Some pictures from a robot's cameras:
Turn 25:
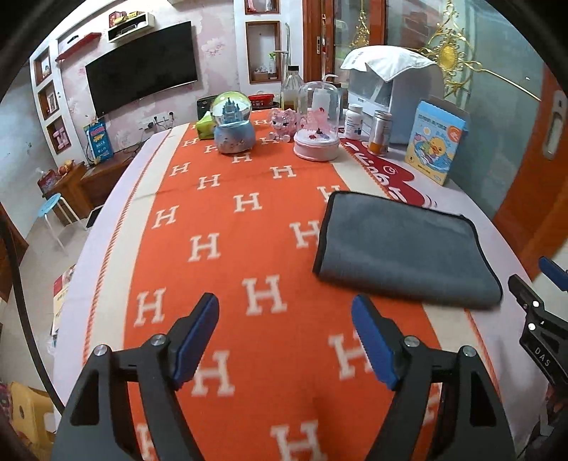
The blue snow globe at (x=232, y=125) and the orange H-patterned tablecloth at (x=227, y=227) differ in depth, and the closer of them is the orange H-patterned tablecloth.
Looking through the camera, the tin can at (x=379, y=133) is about 44.8 centimeters away.
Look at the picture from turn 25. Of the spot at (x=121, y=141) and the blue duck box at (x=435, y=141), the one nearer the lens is the blue duck box at (x=435, y=141).
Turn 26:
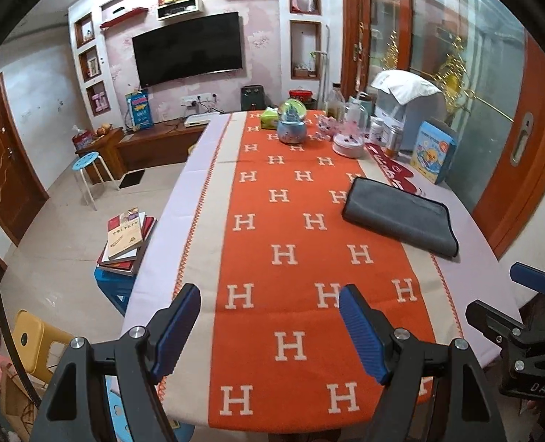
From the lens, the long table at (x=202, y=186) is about 59.2 centimeters away.
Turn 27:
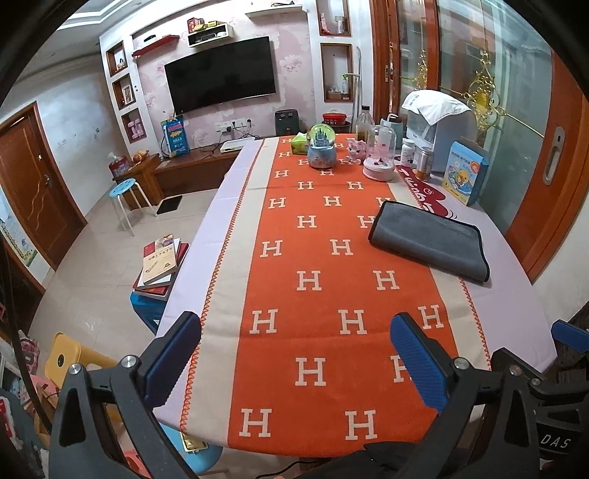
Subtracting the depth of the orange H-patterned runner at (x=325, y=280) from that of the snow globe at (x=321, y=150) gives 27.5 centimeters.
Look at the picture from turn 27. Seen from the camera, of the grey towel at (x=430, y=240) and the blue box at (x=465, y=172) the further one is the blue box.
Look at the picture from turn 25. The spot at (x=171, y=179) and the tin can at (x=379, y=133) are 50.3 centimeters apart.
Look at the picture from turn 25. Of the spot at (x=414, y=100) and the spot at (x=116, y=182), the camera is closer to the spot at (x=414, y=100).
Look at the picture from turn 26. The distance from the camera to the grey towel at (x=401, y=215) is 47.4 centimeters.
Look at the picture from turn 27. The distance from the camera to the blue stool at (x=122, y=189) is 163.5 centimeters.
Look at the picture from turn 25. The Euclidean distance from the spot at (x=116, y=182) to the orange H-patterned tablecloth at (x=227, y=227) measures 204.9 centimeters.
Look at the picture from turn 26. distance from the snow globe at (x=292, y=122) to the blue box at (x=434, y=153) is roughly 48.5 centimeters
